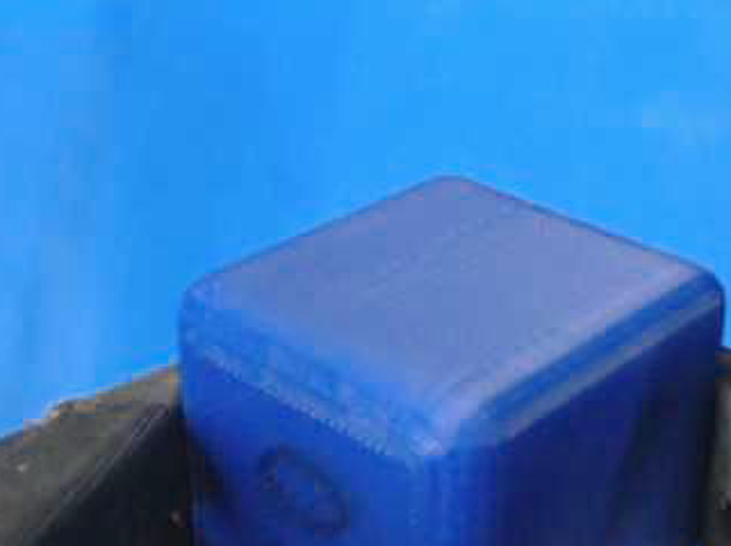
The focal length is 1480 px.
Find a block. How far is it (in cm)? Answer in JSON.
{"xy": [447, 394], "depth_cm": 12.2}
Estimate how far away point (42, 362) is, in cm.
40.9
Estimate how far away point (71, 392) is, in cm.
40.6
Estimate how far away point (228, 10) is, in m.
0.466
